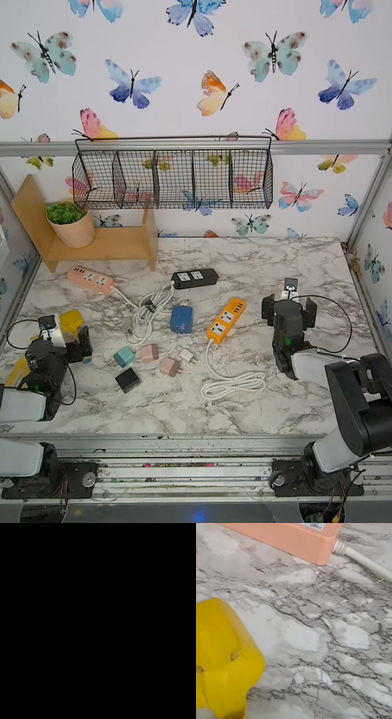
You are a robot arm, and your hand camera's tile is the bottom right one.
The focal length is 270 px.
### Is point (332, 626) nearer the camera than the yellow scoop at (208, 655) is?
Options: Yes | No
No

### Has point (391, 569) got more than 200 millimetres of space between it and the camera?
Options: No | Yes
Yes

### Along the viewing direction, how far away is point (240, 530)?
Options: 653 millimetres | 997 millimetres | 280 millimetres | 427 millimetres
280 millimetres

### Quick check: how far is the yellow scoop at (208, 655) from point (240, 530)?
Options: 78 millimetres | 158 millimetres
158 millimetres

